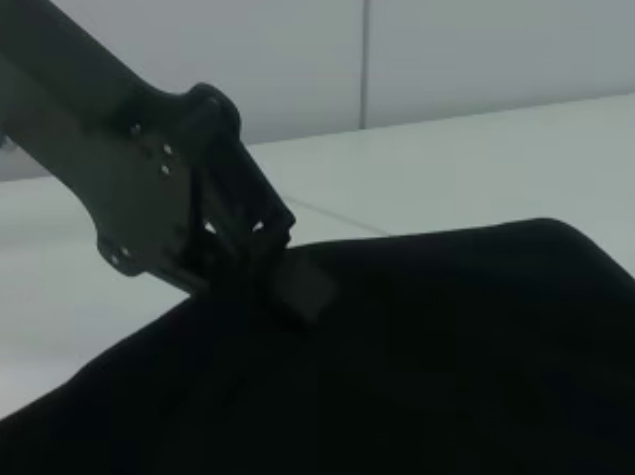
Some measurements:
Give me the depth of the spot at pixel <433, 374>. Answer in centimeters.
The camera is 49.0 centimetres from the spot at pixel <433, 374>.
Give me the depth of the spot at pixel <508, 65>. Answer in centimeters.
The camera is 111.2 centimetres from the spot at pixel <508, 65>.
Give me the depth of the spot at pixel <234, 329>. Answer in centimeters.
The camera is 52.2 centimetres from the spot at pixel <234, 329>.
Give me the depth of the spot at pixel <1, 199>. Answer in centimeters.
The camera is 79.3 centimetres from the spot at pixel <1, 199>.
Give me the depth of the spot at pixel <33, 165>. Answer in centimeters.
The camera is 89.5 centimetres from the spot at pixel <33, 165>.
Give me the depth of the spot at pixel <76, 411>. Answer in centimeters.
The camera is 46.6 centimetres from the spot at pixel <76, 411>.
